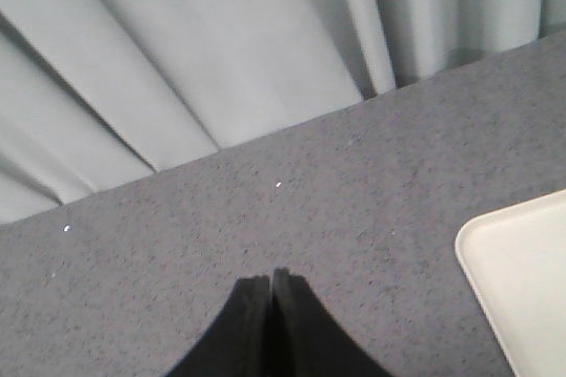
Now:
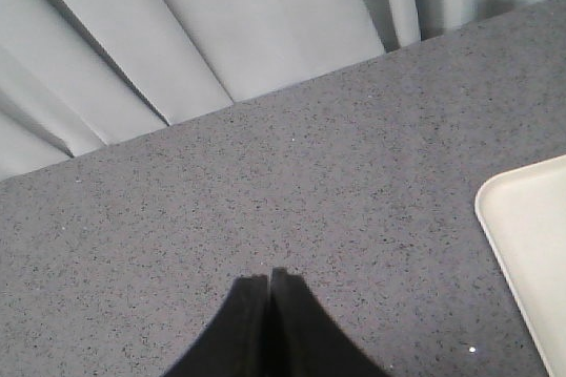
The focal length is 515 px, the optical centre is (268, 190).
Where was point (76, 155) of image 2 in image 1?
[65, 203]
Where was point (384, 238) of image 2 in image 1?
[370, 281]
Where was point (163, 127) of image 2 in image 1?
[151, 174]
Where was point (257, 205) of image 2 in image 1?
[245, 249]
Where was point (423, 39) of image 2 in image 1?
[398, 87]
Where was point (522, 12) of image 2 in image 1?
[490, 60]
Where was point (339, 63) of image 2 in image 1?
[321, 110]
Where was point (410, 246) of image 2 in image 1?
[395, 288]
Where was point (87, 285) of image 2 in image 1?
[78, 331]
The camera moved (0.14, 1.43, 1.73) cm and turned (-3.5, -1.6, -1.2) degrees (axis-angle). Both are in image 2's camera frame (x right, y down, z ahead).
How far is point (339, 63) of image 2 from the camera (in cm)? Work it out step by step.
Match in image 1: (321, 110)
Lens distortion: small
Without the rotation = (321, 110) rotated by (3.5, 1.6, 1.2) degrees = (338, 78)
Shift in y = 78 − 63 = 15 px
Pixels from centre = 78 − 190 = -112 px
Depth = (focal length × move down − pixels from centre × move ahead) / shift = (515 × 1.43 − (-112) × 1.73) / 15 = (736.45 − (-193.76)) / 15 = 930.21 / 15 = 62.0 cm
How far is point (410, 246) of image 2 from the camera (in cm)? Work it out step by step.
Match in image 1: (395, 288)
Lens distortion: small
Without the rotation = (395, 288) rotated by (3.5, 1.6, 1.2) degrees = (407, 259)
Shift in y = 259 − 246 = 13 px
Pixels from centre = 259 − 190 = 69 px
Depth = (focal length × move down − pixels from centre × move ahead) / shift = (515 × 1.43 − 69 × 1.73) / 13 = (736.45 − 119.37) / 13 = 617.08 / 13 = 47.5 cm
